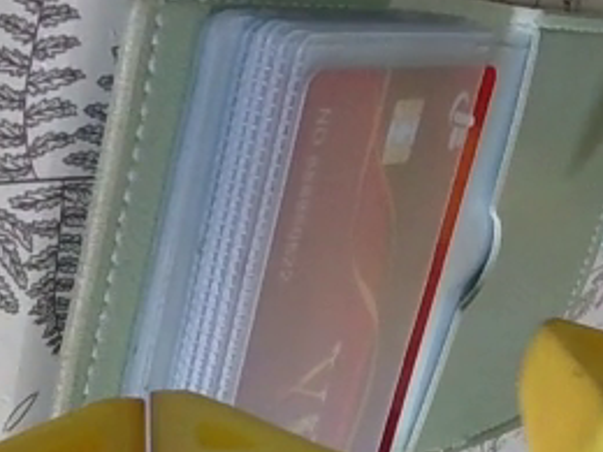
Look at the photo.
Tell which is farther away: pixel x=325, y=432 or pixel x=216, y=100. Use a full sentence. Between pixel x=325, y=432 and pixel x=216, y=100, the object deeper in the scene is pixel x=325, y=432.
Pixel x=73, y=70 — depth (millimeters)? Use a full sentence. Pixel x=73, y=70 has a depth from the camera of 112mm.
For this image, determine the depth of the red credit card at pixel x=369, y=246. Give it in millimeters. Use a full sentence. The red credit card at pixel x=369, y=246 is at a depth of 156mm.
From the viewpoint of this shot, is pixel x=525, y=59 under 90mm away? no
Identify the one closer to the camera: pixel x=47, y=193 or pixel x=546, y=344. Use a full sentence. Comparing pixel x=47, y=193 and pixel x=546, y=344, the smaller distance from the camera belongs to pixel x=47, y=193.
